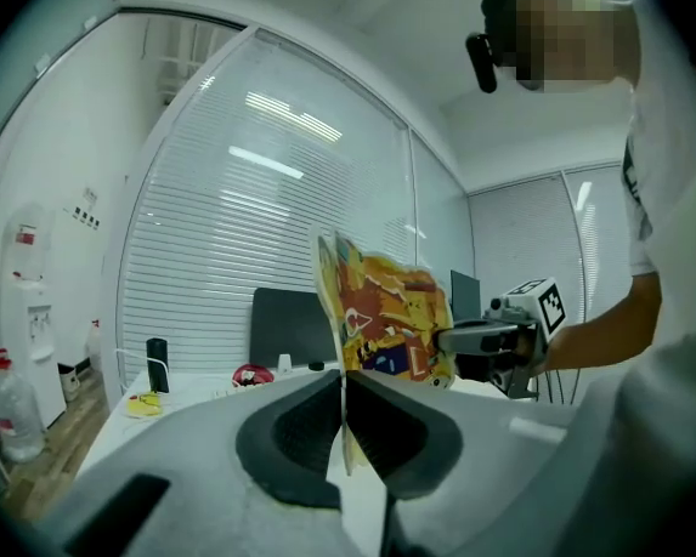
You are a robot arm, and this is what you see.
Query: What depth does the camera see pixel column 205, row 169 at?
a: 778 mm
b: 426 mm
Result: b
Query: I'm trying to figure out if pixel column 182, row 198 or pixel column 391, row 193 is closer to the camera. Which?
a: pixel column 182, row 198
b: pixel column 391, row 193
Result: a
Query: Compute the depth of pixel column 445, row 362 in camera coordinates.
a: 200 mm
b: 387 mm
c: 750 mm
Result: a
